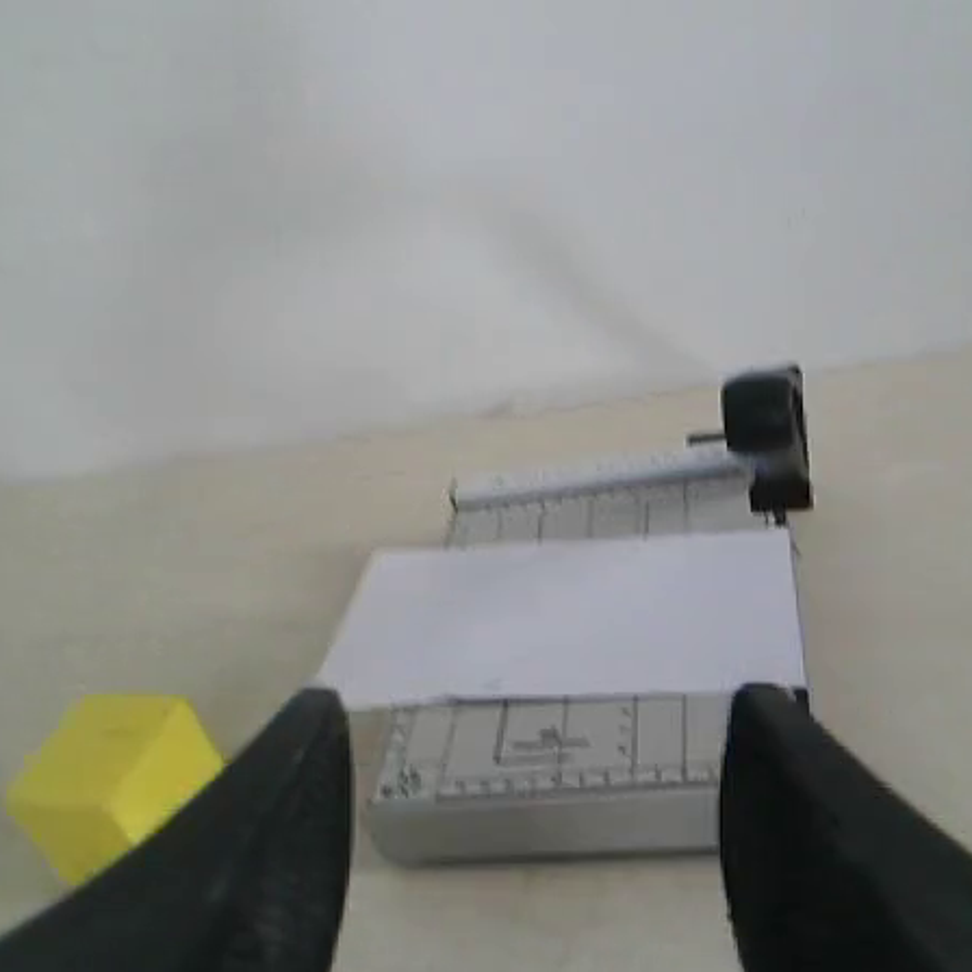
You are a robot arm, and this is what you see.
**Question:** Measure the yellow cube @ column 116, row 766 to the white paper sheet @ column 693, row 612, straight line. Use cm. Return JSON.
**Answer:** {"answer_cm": 26.4}

